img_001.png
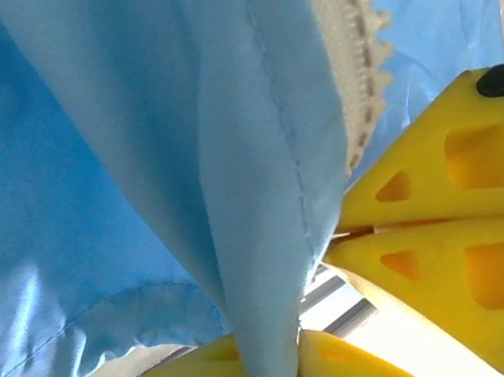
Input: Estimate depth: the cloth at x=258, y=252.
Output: about 72 mm
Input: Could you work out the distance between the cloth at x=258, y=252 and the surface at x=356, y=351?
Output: about 27 mm
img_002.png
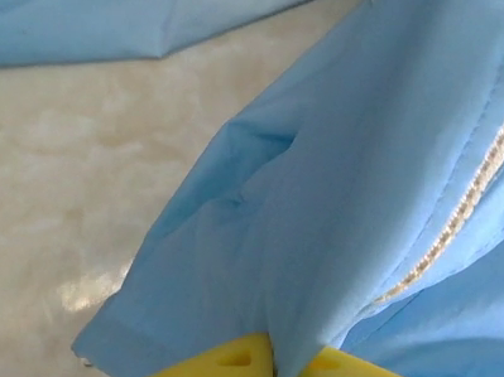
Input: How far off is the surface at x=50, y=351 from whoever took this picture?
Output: about 302 mm
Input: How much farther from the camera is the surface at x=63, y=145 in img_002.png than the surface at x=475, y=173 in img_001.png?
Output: 227 mm
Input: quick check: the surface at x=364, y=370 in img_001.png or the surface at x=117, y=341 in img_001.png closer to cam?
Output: the surface at x=364, y=370 in img_001.png
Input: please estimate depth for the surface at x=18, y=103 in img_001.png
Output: about 146 mm
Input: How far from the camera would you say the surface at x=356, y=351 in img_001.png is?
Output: about 83 mm
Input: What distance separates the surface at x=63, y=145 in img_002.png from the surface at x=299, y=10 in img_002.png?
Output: about 177 mm
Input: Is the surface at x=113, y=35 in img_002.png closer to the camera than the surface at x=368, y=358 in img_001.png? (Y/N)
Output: N
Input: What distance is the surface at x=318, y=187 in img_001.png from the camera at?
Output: about 73 mm
